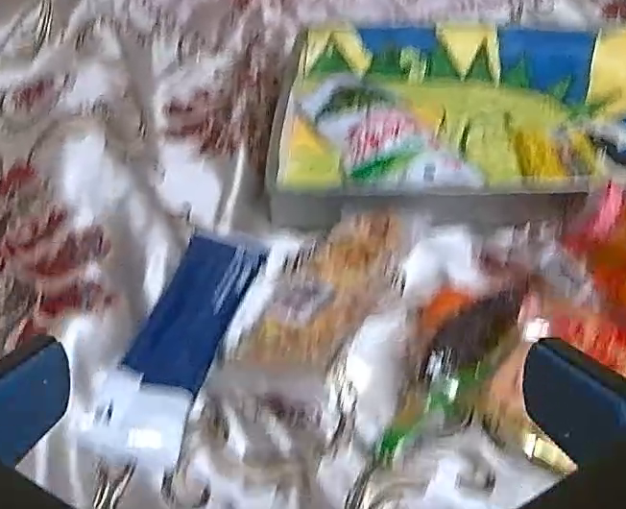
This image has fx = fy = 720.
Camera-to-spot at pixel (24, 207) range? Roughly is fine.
I'd estimate 39 cm.
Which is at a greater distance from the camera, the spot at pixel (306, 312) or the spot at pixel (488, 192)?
The spot at pixel (488, 192).
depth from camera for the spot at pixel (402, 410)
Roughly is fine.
Around 33 cm.
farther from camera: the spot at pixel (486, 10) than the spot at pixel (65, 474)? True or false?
True
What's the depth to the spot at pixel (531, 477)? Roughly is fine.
It's 30 cm away.
